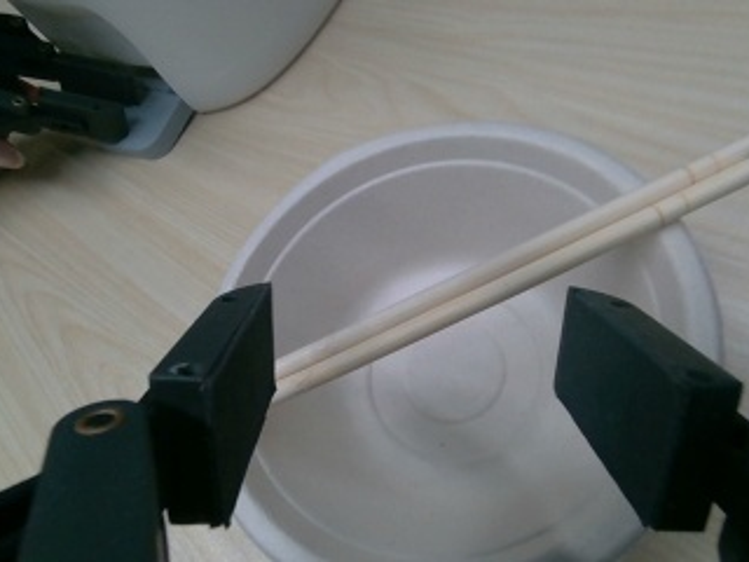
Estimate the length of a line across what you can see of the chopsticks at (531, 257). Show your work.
Actual span: about 1.0 cm
Edge pixels: (525, 244), (543, 282)
Span in pixels = sqrt((543 - 525)^2 + (282 - 244)^2) = 42 px
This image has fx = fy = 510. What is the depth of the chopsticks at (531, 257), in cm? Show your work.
Depth = focal length * actual span / span in pixels = 510 * 1.0 / 42 = 12.1 cm
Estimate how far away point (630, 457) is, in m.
0.08
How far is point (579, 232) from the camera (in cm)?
12.1
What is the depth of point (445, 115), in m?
0.22
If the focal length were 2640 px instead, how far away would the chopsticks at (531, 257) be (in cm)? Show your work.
Depth = focal length * actual span / span in pixels = 2640 * 1.0 / 42 = 62.9 cm
